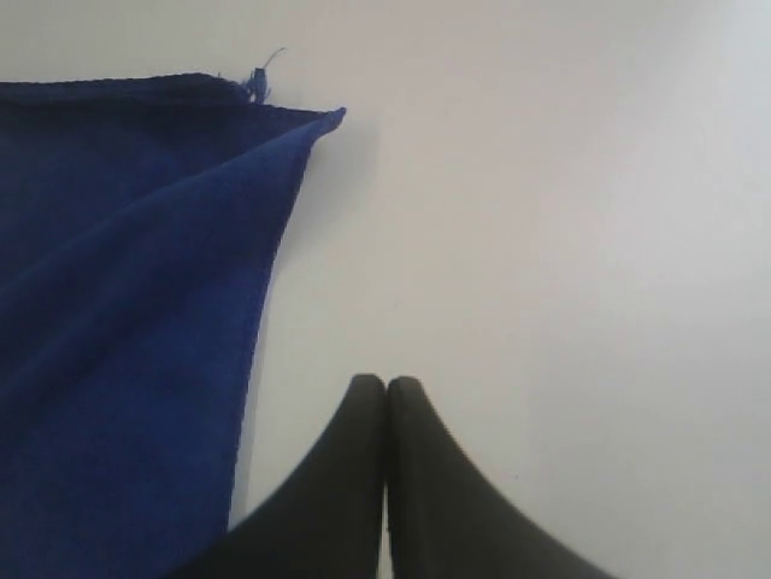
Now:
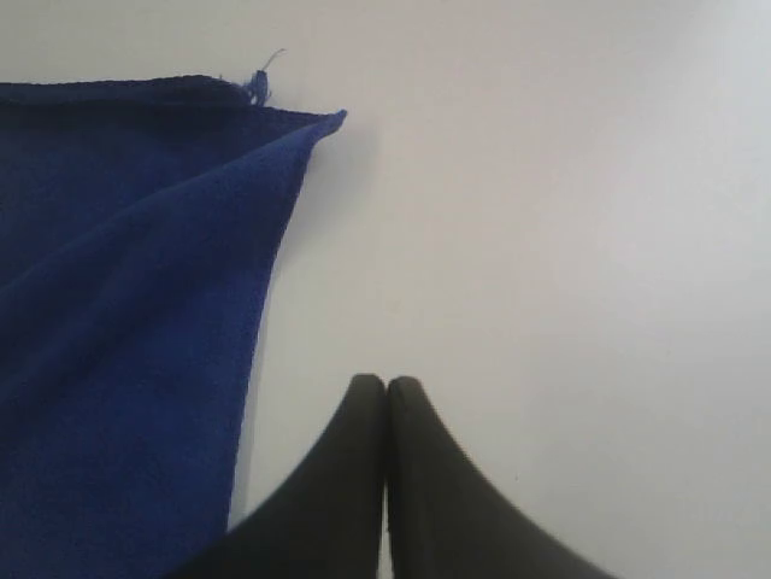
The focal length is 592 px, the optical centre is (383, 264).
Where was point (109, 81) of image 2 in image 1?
[108, 79]
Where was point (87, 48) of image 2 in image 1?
[86, 47]
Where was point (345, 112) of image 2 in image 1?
[344, 110]
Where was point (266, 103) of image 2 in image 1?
[265, 100]
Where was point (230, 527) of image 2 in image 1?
[231, 526]
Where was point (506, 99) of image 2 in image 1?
[506, 95]
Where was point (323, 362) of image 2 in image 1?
[323, 360]
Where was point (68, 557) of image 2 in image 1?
[69, 557]
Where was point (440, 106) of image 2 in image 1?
[440, 103]
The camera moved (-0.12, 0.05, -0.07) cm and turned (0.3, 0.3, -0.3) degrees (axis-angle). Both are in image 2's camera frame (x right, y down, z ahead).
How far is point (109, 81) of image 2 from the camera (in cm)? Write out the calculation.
Same point in image 1: (108, 79)
Lens distortion: small
Corrected for the turn = (108, 79) rotated by (-0.3, -0.3, 0.3) degrees = (106, 81)
Shift in x = 106 - 109 = -3 px, too small to triangulate
Estimated depth ≈ 26.3 cm
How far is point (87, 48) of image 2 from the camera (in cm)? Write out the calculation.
Same point in image 1: (86, 47)
Lens distortion: small
Corrected for the turn = (86, 47) rotated by (-0.3, -0.3, 0.3) degrees = (84, 48)
Shift in x = 84 - 87 = -3 px, too small to triangulate
Estimated depth ≈ 27.9 cm
